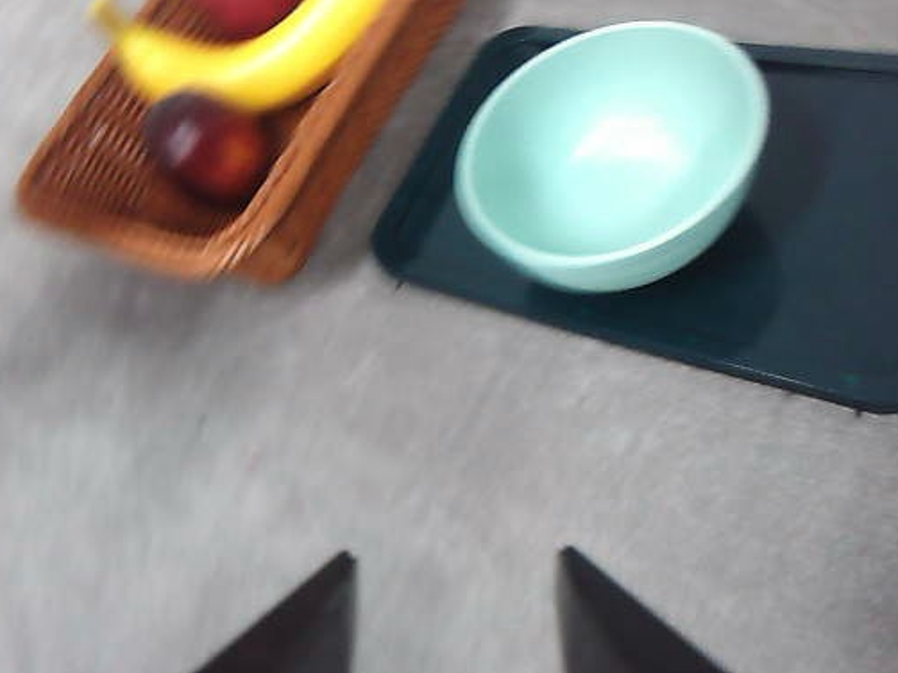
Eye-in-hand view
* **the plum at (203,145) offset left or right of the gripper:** left: 13.0 cm
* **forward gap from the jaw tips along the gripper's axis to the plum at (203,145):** 33.4 cm
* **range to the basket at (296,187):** 38.4 cm
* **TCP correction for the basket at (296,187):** left: 7.5 cm and up: 2.0 cm
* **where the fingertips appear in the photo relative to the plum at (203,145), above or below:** below
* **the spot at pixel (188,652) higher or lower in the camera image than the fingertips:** lower
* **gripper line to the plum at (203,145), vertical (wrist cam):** up: 3.5 cm
